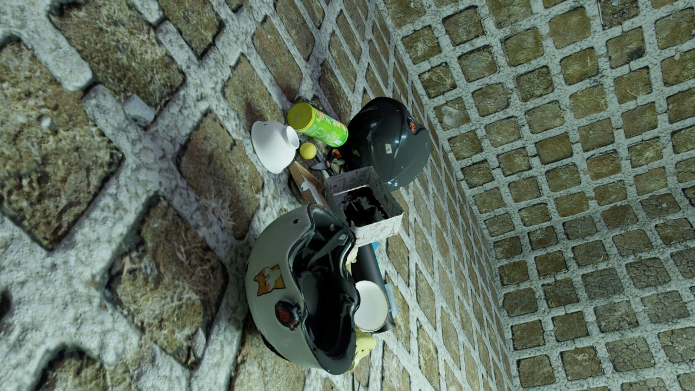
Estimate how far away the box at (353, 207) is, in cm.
115.2
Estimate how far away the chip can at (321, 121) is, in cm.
127.1
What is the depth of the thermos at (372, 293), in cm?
124.0
